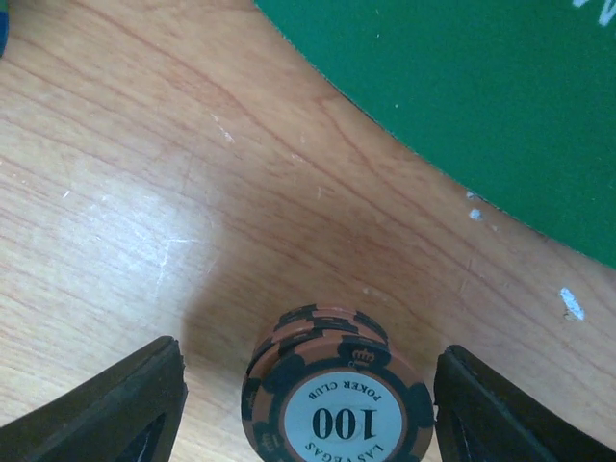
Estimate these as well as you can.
(1) distance the green felt mat located at (462, 87) and point (159, 137)
Measure in centimeters. Format: JSON
Solution: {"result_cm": 7}
(2) How far off is the wooden table located at (115, 192) from whoever took this picture in centimeters? Format: JSON
Solution: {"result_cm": 9}
(3) What's the range from the camera to the green felt mat located at (462, 87) in centimeters? Format: JSON
Solution: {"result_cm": 8}
